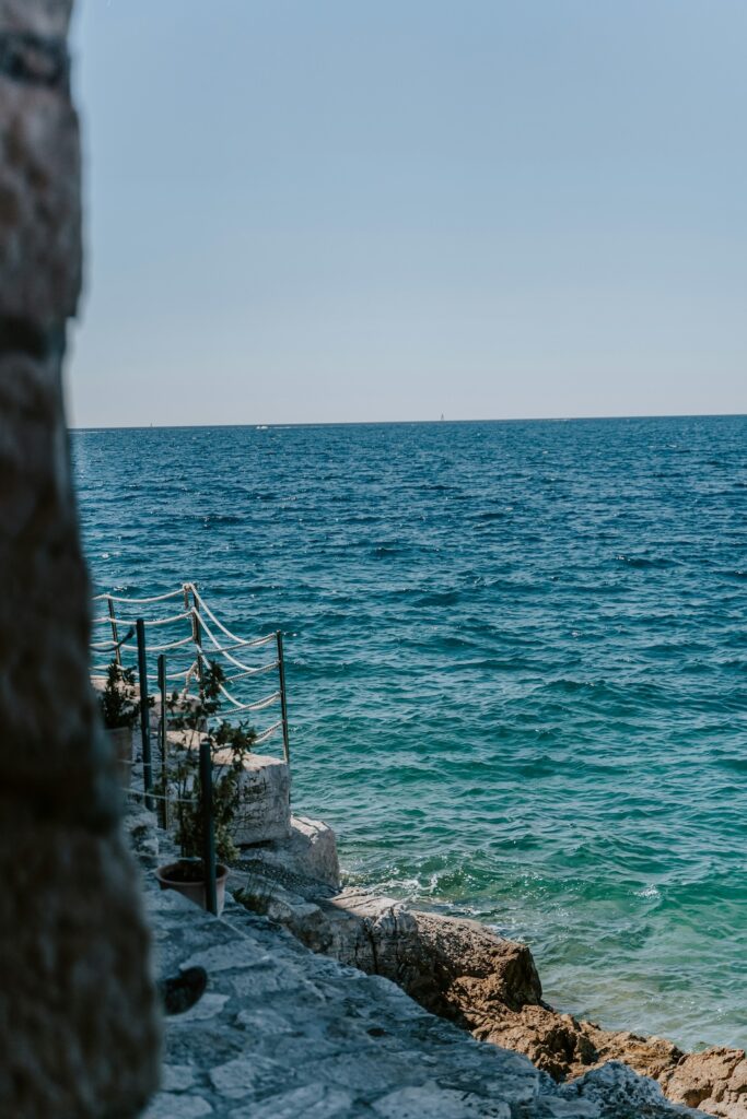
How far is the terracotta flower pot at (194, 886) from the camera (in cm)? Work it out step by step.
Edge pixels: (155, 874), (225, 890)
Actual span ~ 36.4 cm
Span in pixels = sqrt((225 - 155)**2 + (890 - 874)**2) = 72 px
Focal length ~ 1060 px
Depth = focal length * actual span / span in pixels = 1060 * 36.4 / 72 = 535.9 cm
